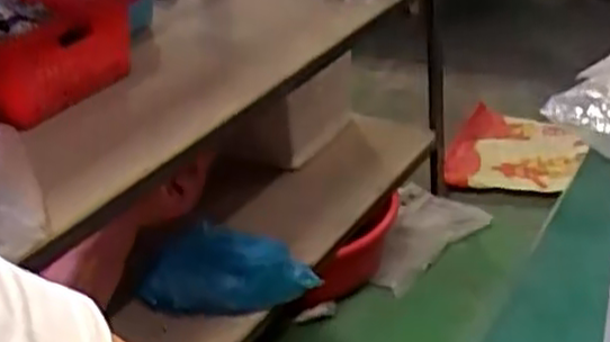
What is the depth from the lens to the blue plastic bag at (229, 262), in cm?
135.6
